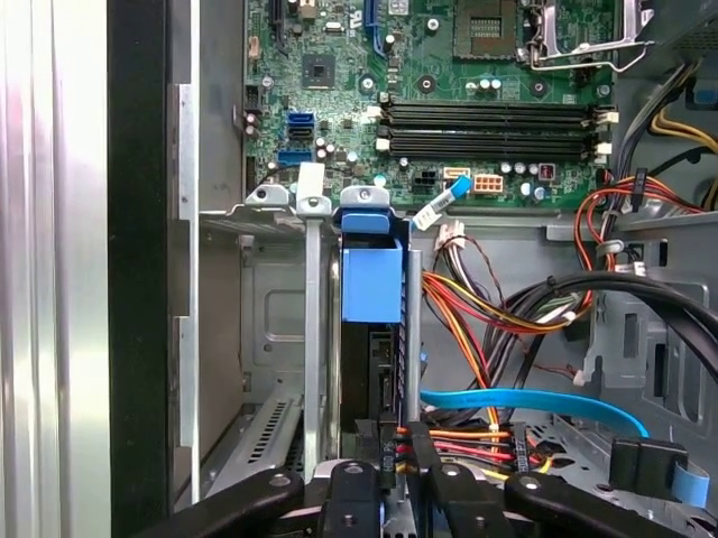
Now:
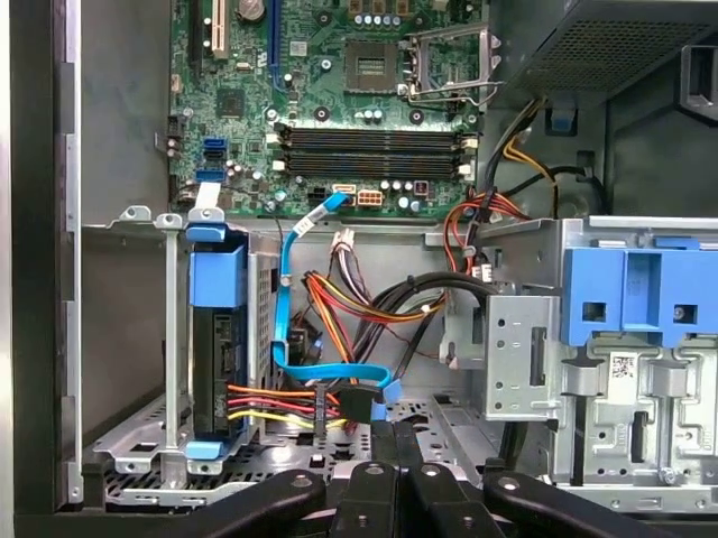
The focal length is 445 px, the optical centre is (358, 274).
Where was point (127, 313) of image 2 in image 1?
[212, 324]
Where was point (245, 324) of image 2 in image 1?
[405, 342]
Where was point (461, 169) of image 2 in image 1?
[600, 149]
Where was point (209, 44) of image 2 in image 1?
[295, 1]
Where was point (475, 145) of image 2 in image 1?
[615, 119]
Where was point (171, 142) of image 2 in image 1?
[250, 118]
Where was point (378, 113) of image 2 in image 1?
[496, 83]
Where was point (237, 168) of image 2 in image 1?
[329, 148]
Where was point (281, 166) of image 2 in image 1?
[385, 145]
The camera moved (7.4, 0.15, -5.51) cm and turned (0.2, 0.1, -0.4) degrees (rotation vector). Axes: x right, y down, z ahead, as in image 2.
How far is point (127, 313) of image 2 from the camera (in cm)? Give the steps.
In image 1: (212, 324)
Lens distortion: small
With the camera's turn undone = (212, 324) rotated by (-0.2, -0.1, 0.4) degrees = (211, 325)
Shift in x = 211 - 127 = 84 px
Pixels from centre = 211 - 358 = -147 px
Depth = (focal length × move right - pixels from centre × move ahead) / shift = (445 × 7.4 - (-147) × (-5.51)) / 84 = (3293 - 809.97) / 84 = 2483.03 / 84 = 29.6 cm
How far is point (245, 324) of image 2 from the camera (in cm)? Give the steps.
In image 1: (405, 342)
Lens distortion: small
With the camera's turn undone = (405, 342) rotated by (-0.2, -0.1, 0.4) degrees = (404, 344)
Shift in x = 404 - 245 = 159 px
Pixels from centre = 404 - 358 = 46 px
Depth = (focal length × move right - pixels from centre × move ahead) / shift = (445 × 7.4 - 46 × (-5.51)) / 159 = (3293 - (-253.46)) / 159 = 3546.46 / 159 = 22.3 cm
